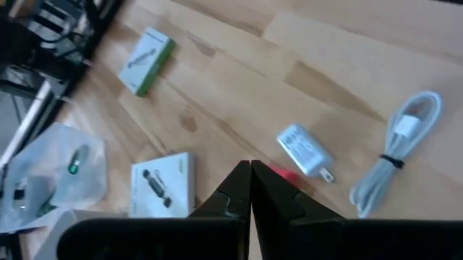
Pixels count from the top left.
what is distance of the white plug-in charger seen at (307, 152) to the camera
I need it in mm. Just the number.
208
Do I correct left or right to get aligned with the white plug-in charger seen at (307, 152)?
right
